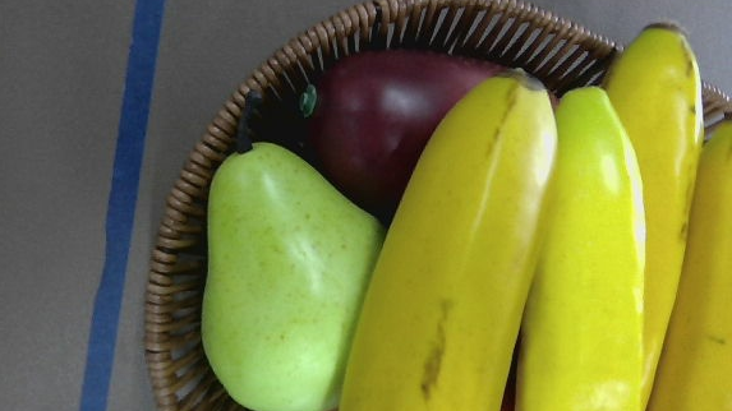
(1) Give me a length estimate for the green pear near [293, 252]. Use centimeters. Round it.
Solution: Probably 8cm.
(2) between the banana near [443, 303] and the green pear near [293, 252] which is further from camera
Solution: It's the green pear.
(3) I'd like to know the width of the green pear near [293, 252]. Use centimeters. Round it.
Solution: 5cm
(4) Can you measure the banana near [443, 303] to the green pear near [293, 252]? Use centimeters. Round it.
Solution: It comes to 5cm.
